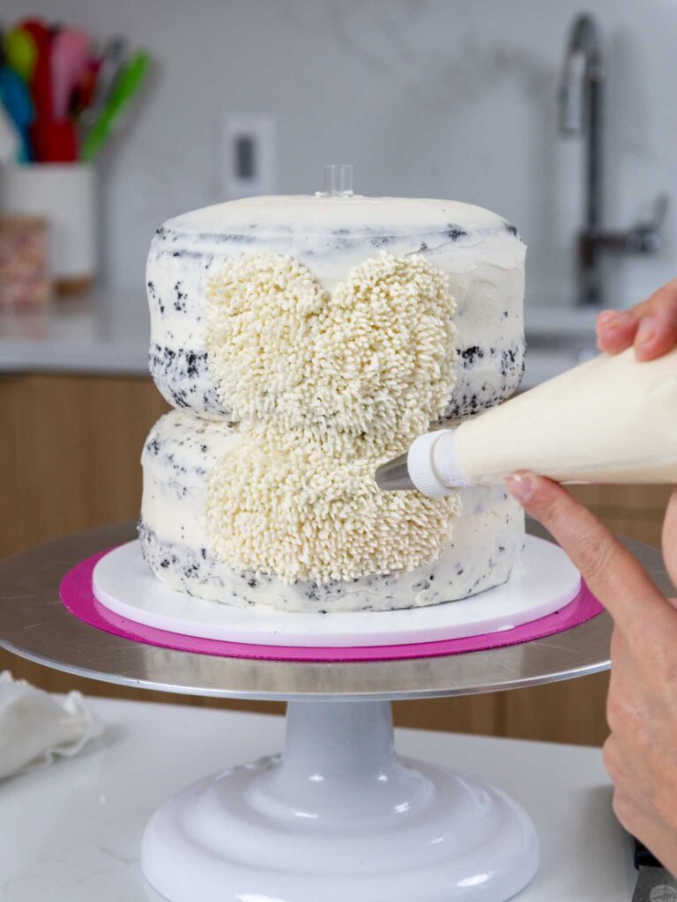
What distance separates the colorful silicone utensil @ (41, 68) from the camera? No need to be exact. About 234 cm
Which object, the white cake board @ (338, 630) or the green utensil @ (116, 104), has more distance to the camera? The green utensil
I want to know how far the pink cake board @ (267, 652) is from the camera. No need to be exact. About 98 cm
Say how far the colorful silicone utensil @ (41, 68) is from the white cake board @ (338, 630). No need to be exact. About 148 cm
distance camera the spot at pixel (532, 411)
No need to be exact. About 87 cm
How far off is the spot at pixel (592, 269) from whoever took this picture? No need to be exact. About 224 cm
